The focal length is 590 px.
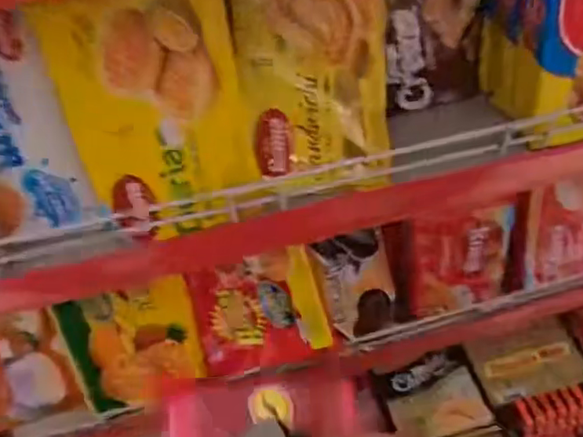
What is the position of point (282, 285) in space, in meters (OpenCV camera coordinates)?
(-0.009, 0.070, 0.613)

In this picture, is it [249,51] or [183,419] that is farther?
[183,419]

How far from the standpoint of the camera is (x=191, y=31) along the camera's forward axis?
409 mm

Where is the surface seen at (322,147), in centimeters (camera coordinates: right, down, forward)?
(2.6, -5.9, 49.6)

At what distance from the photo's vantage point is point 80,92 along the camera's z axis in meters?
0.408

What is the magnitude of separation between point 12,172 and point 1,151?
0.060ft

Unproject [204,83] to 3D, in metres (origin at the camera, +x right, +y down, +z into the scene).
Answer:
(-0.062, -0.097, 0.429)

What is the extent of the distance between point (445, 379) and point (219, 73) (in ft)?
1.933

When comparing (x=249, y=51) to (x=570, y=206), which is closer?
(x=249, y=51)

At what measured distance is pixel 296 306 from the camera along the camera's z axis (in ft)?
2.020

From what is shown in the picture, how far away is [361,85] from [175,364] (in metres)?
0.352

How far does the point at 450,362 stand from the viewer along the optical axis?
83.9 centimetres

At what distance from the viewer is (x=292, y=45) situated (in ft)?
1.553

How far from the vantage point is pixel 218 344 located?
631 mm

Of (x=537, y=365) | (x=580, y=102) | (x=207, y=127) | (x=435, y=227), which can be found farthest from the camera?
(x=537, y=365)

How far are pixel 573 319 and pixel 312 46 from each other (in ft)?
2.008

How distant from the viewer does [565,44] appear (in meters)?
0.462

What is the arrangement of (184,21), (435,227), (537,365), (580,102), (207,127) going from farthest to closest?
(537,365) > (435,227) > (580,102) > (207,127) > (184,21)

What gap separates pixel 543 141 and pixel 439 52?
0.119 metres

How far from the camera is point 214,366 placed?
63.6 centimetres

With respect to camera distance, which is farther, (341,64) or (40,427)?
(40,427)

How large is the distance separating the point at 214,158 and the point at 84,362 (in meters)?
0.285

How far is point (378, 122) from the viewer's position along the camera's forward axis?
479 millimetres
